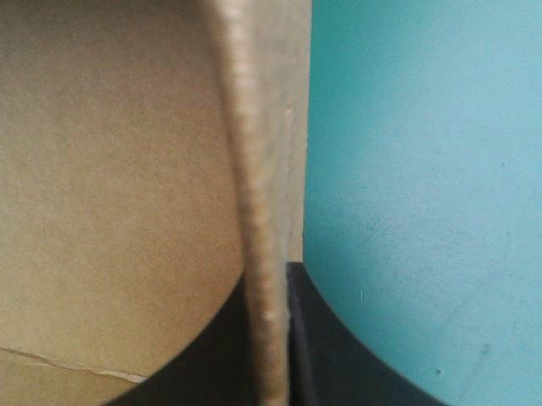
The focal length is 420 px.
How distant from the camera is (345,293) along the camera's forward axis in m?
0.352

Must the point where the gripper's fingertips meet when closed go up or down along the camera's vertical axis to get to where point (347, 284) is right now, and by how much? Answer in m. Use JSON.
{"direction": "down", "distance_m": 0.053}

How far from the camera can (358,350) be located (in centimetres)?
7.6

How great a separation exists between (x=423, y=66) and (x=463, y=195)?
0.129m

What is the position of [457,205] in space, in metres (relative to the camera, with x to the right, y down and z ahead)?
(0.155, 0.018, 0.348)

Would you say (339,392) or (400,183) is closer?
(339,392)

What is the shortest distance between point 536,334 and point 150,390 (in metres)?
0.335

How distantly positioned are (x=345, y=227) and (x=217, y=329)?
0.966 feet

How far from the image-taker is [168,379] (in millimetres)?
66

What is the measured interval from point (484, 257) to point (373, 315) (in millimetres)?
99

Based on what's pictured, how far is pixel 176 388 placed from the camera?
6.2 centimetres

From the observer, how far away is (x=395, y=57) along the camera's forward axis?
1.323 ft

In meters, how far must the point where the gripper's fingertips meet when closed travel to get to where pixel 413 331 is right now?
0.250

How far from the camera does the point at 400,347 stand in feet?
1.081

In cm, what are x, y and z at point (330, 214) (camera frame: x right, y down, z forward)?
(5.4, 2.8, 37.5)

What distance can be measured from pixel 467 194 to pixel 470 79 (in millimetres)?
107

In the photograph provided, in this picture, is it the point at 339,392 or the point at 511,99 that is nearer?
the point at 339,392

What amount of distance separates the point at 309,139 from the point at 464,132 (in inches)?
5.33

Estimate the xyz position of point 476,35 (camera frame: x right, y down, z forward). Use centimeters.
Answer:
(18.9, -13.6, 38.8)

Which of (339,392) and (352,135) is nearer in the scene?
(339,392)

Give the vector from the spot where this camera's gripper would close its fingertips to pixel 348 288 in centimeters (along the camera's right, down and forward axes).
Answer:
(6.4, 5.7, 23.0)

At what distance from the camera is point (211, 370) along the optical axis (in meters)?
0.069

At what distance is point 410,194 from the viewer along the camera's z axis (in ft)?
1.186

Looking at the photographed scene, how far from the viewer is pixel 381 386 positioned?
65 mm

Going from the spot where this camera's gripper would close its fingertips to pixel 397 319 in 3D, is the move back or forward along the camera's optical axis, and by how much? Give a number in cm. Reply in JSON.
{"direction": "forward", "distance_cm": 21.3}
